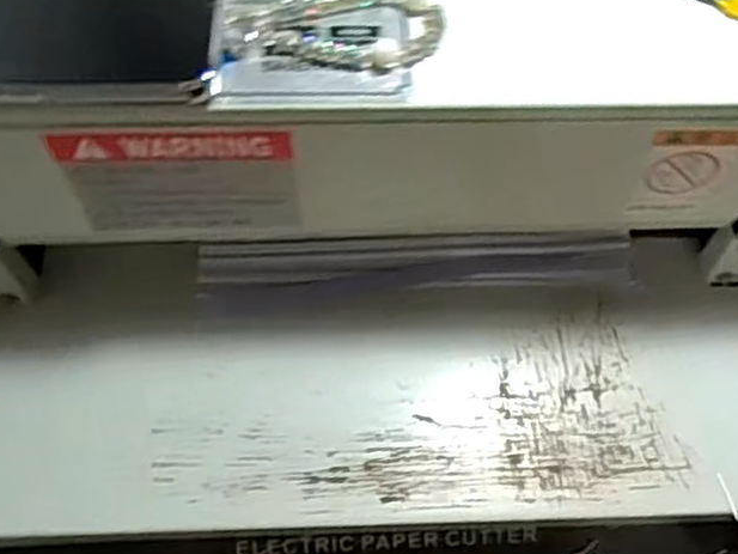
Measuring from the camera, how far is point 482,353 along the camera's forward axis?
55.1cm

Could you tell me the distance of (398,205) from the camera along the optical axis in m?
0.566

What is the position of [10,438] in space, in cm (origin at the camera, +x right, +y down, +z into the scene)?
(-22.3, 10.2, 54.0)

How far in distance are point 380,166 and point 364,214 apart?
34 millimetres

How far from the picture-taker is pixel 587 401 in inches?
20.99

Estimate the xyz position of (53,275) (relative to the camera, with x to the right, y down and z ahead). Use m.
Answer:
(-0.210, 0.000, 0.580)

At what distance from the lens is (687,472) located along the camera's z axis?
51.0 centimetres

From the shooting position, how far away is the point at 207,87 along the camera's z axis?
15.83 inches

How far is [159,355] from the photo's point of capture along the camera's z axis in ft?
1.864

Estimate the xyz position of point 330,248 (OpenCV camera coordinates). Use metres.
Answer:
(-0.024, -0.019, 0.576)

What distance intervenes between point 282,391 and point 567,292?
0.204 metres

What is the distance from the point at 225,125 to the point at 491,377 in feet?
0.784

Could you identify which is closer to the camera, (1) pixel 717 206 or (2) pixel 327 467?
(2) pixel 327 467

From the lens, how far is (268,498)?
20.01 inches

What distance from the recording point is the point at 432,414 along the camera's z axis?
530 millimetres

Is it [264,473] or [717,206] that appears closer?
[264,473]

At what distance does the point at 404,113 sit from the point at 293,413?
0.710 feet

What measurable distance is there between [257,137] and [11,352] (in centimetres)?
25.6

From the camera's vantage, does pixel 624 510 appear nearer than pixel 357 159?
Yes

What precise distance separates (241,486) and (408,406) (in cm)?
11.4

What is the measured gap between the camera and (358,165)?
558 mm
